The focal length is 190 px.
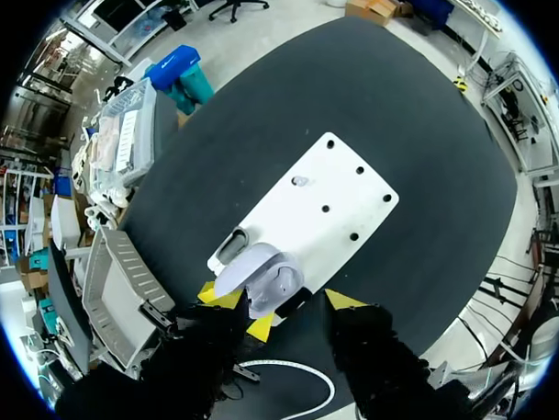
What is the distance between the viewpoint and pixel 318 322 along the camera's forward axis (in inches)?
11.07

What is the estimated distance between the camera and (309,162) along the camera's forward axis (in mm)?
287

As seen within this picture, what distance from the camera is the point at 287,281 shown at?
0.11 metres

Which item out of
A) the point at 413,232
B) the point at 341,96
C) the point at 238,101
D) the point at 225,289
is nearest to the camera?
the point at 225,289

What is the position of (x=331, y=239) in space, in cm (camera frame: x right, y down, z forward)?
(7.7, 4.3, 27.7)

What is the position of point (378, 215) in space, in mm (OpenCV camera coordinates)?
(151, 7, 268)

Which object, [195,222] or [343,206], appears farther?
[195,222]

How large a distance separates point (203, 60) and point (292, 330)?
6.395 ft

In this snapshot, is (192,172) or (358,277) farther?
(192,172)

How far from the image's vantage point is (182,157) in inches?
13.07

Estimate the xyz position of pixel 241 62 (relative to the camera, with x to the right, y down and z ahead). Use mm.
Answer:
(-302, -1156, 1179)

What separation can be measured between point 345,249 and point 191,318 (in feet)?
0.81

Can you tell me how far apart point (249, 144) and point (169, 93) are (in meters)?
1.10

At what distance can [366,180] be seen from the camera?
273mm

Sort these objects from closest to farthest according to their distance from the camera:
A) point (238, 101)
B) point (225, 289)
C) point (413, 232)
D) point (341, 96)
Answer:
point (225, 289) → point (413, 232) → point (341, 96) → point (238, 101)

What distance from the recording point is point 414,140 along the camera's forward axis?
270 millimetres

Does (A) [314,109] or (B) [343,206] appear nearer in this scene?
(B) [343,206]

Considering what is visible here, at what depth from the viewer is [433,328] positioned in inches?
9.65

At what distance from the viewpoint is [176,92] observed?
957 mm

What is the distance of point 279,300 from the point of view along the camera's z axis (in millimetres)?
113

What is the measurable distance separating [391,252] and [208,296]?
10.85 inches

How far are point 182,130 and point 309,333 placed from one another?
453 mm

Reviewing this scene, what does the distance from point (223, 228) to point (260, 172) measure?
0.361 feet
